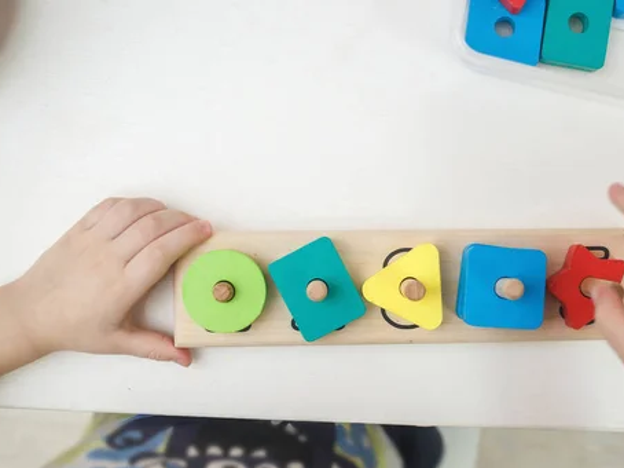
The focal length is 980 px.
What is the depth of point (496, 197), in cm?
52.9
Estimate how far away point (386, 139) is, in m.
0.530
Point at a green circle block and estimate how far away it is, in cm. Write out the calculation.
Position in the image: (235, 277)
Edges: (183, 282), (264, 299)
Size in pixels = √((264 - 183)² + (299 - 282)²) = 83 px
Physical size ≈ 4.2 cm
Depth = focal length × physical size / size in pixels = 980 × 4.2 / 83 = 49.6 cm
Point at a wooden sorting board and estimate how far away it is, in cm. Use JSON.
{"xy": [369, 262], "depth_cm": 51.4}
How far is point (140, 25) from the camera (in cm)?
53.1
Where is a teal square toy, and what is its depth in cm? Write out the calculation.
Position in the image: (309, 271)
Edges: (297, 249), (338, 328)
Size in pixels = √((338 - 297)² + (328 - 249)²) = 89 px
Physical size ≈ 4.5 cm
Depth = focal length × physical size / size in pixels = 980 × 4.5 / 89 = 49.6 cm
